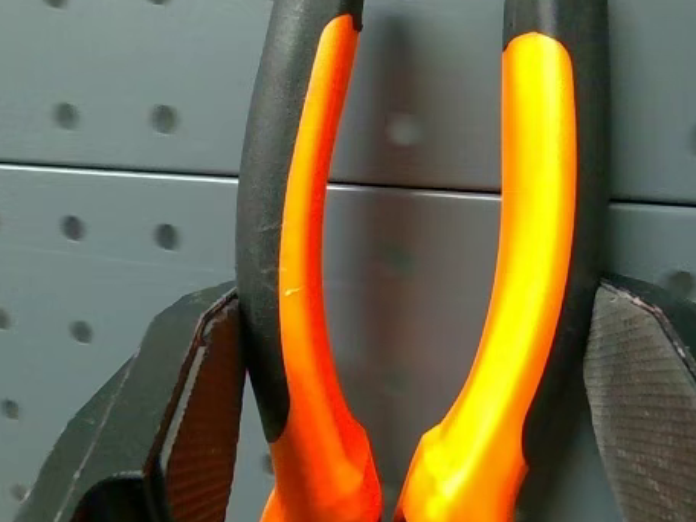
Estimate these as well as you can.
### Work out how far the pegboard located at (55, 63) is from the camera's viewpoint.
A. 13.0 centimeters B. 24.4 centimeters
A. 13.0 centimeters

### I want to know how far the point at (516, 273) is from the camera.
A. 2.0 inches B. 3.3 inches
B. 3.3 inches

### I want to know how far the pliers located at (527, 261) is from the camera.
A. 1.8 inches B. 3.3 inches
B. 3.3 inches

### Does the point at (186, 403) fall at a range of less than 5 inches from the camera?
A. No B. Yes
B. Yes

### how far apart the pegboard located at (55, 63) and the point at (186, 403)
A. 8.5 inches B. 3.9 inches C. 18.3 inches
B. 3.9 inches

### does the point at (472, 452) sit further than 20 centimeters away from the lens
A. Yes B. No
B. No

